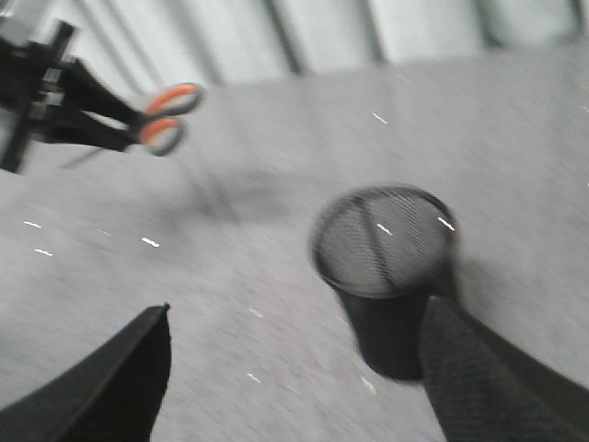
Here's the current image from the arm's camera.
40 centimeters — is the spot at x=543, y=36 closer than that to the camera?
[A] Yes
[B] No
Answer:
B
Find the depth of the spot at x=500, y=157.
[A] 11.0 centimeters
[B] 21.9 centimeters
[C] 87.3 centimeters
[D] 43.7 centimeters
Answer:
D
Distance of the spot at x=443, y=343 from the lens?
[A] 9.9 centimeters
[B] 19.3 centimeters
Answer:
A
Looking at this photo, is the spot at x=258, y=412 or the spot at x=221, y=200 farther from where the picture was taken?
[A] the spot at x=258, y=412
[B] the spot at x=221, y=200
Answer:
B
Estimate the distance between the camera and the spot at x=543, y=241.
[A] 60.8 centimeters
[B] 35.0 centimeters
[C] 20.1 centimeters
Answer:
B
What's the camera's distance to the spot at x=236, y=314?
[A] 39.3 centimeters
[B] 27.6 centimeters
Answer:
A
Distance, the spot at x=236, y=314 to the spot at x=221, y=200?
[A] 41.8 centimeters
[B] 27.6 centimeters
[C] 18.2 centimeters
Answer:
C
